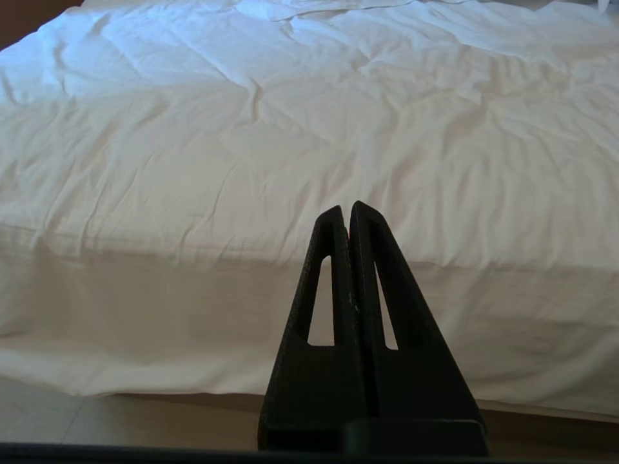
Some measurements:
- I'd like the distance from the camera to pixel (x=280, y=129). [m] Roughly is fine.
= 0.51
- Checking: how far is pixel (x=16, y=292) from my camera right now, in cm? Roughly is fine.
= 50
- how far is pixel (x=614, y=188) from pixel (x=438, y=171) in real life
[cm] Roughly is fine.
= 17
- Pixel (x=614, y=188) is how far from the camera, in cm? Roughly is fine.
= 41
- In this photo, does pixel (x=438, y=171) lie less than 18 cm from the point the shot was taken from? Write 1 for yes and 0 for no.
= 0
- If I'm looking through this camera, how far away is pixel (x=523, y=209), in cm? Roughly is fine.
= 40
